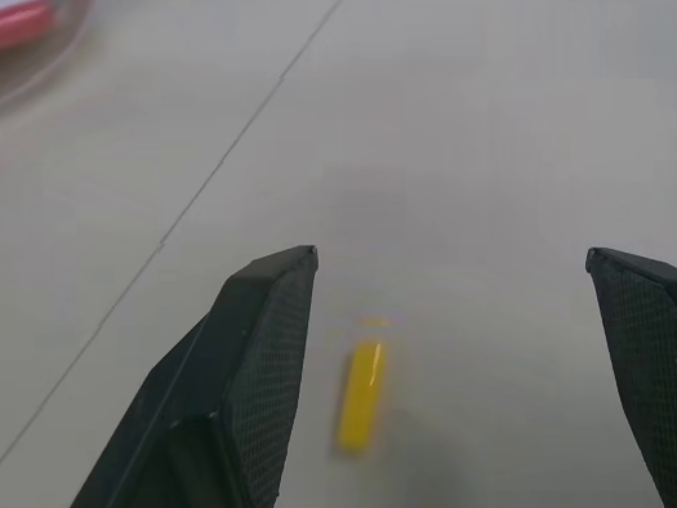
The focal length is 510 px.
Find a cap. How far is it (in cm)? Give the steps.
Location: (361, 392)
Edges: (350, 453), (372, 340)
Size in pixels = √((372 - 350)² + (453 - 340)²) = 115 px
Actual size ≈ 3.6 cm
Distance = focal length · actual size / size in pixels = 510 · 3.6 / 115 = 16.0 cm
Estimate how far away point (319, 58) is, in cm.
26.6
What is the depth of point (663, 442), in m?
0.073
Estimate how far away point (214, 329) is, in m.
0.067
